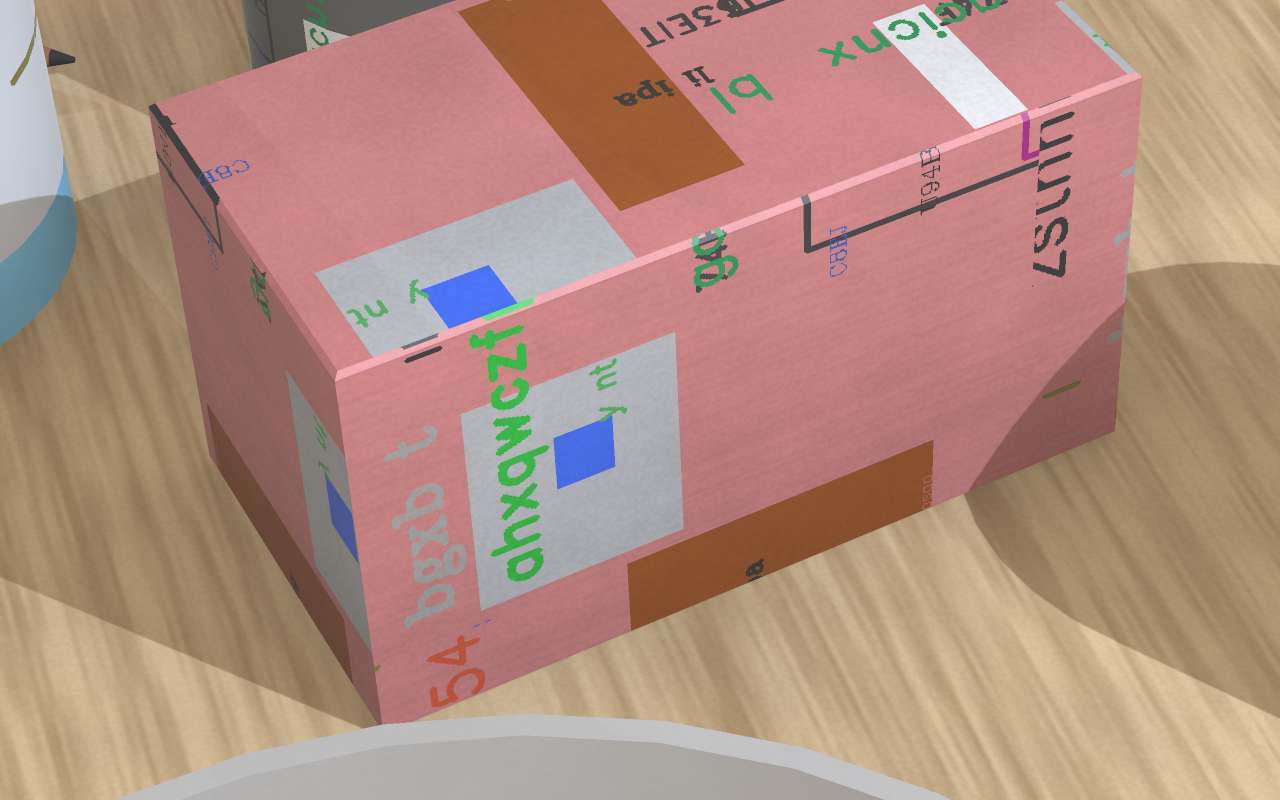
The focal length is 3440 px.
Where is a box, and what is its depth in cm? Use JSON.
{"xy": [637, 301], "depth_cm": 45.2}
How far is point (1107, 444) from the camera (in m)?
0.518
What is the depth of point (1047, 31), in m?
0.479
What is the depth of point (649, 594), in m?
0.490
